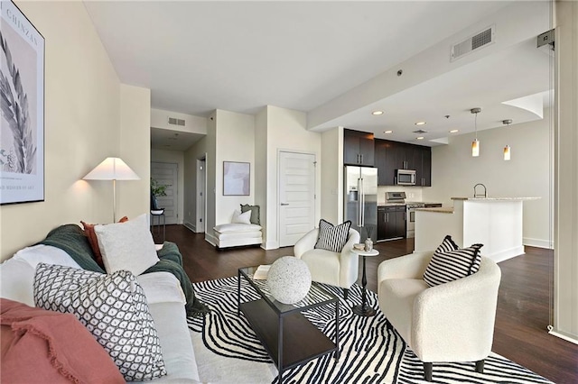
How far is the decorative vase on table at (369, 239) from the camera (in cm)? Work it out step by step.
Edges: (369, 226), (368, 252)
True span ≈ 24.5 cm
Span in pixels = √((369 − 368)² + (252 − 226)²) = 26 px
Focal length ≈ 250 px
Distance from the camera = focal length × true span ÷ span in pixels = 250 × 24.5 ÷ 26 = 235.6 cm
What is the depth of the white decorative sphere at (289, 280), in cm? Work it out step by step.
Edges: (288, 255), (289, 304)
True span ≈ 31.7 cm
Span in pixels = √((289 − 288)² + (304 − 255)²) = 49 px
Distance from the camera = focal length × true span ÷ span in pixels = 250 × 31.7 ÷ 49 = 161.7 cm
